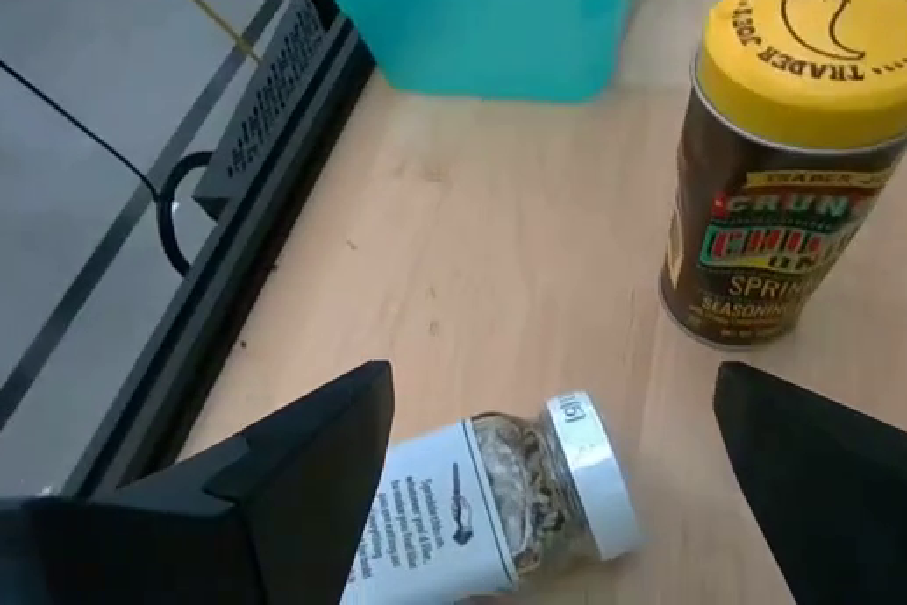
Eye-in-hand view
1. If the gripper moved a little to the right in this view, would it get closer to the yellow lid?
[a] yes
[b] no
[a] yes
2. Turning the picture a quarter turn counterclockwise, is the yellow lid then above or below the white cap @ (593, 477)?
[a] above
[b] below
[a] above
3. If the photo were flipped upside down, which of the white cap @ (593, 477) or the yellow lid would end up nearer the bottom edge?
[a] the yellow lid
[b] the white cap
[a] the yellow lid
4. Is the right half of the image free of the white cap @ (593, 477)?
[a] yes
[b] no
[b] no
